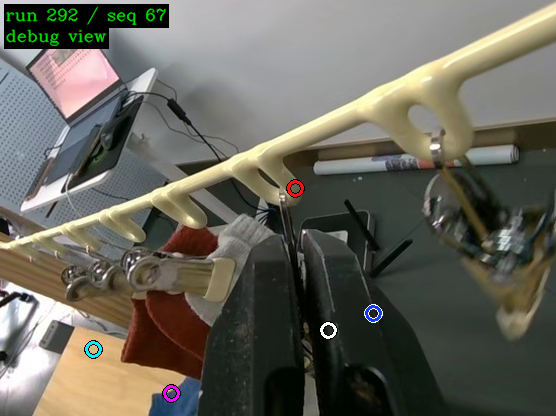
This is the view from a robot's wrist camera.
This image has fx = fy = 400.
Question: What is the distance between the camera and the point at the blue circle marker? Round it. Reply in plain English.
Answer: It's about 0.07 m away.

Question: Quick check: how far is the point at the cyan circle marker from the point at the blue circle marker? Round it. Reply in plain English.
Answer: My estimate is 0.62 m.

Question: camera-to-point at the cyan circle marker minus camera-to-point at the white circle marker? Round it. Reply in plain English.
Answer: About 0.52 m.

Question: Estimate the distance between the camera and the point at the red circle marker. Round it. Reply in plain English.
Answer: Roughly 0.10 m.

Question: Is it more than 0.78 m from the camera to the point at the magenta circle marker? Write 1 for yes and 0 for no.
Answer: 0

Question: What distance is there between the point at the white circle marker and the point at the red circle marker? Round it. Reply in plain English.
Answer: Best guess: 0.04 m.

